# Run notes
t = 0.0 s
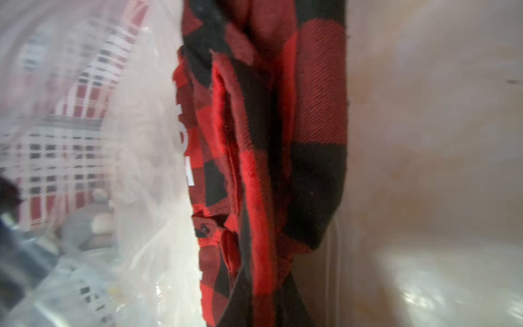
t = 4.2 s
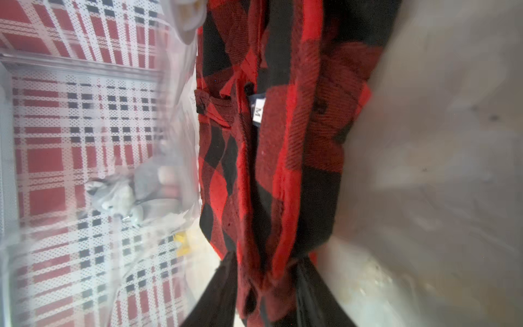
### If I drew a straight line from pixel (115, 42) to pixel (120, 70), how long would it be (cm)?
12

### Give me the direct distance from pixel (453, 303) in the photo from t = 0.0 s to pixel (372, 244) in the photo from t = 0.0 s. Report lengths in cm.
4

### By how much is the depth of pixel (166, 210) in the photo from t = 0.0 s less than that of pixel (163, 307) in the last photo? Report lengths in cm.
32

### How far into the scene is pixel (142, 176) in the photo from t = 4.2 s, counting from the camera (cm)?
55

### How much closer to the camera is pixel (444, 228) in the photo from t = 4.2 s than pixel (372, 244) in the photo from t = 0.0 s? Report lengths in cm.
5

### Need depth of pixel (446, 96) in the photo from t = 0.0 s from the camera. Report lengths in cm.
10

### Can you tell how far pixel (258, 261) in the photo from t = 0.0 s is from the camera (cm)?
6

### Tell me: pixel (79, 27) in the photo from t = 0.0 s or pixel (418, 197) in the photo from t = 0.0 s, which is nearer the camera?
pixel (418, 197) in the photo from t = 0.0 s

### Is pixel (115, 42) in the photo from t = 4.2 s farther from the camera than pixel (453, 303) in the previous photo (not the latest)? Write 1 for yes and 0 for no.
1

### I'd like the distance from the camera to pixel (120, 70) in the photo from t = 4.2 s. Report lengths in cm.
67

